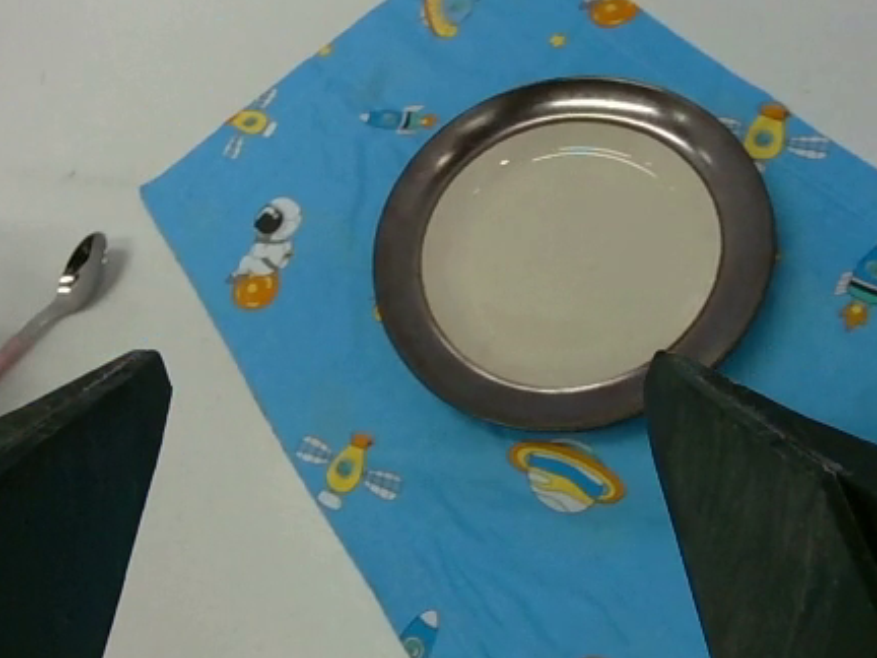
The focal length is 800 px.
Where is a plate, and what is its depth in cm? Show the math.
Position in the image: (577, 230)
Endpoints: (402, 358), (738, 142)
Apparent size = sqrt((738 - 402)^2 + (358 - 142)^2) = 399 px
Real size: about 22.1 cm
Depth = focal length * real size / apparent size = 800 * 22.1 / 399 = 44.3 cm
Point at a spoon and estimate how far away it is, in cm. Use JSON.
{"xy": [80, 277], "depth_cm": 56.7}
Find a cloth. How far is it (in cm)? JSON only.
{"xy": [518, 555], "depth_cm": 40.4}
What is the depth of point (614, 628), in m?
0.375
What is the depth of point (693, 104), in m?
0.459
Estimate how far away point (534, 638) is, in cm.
38.5
